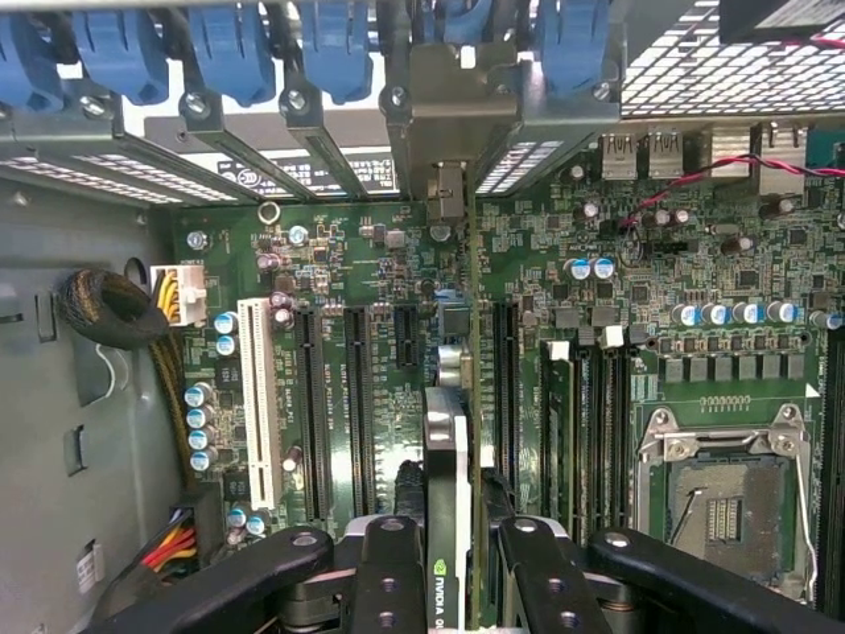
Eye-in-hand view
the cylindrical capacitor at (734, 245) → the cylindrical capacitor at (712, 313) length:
1 inch
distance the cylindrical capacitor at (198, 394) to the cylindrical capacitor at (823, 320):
10 inches
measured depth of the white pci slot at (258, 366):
8 inches
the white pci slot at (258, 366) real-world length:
3 inches
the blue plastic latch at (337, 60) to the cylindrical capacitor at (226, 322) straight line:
6 inches
